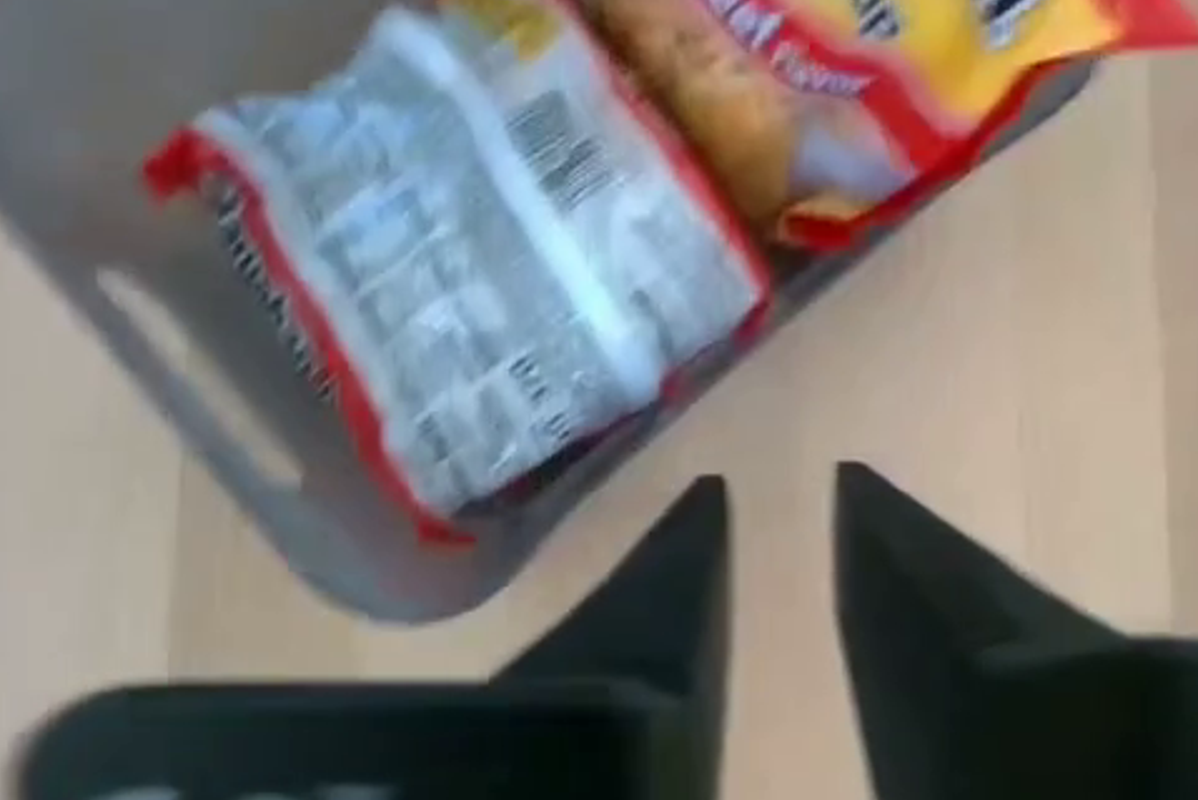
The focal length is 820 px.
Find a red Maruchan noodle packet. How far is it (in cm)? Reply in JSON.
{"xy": [484, 242], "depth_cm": 18.9}
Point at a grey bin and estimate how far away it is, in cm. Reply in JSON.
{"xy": [169, 18], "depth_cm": 21.9}
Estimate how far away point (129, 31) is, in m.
0.217
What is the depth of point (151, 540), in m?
0.203
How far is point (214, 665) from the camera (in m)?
0.201
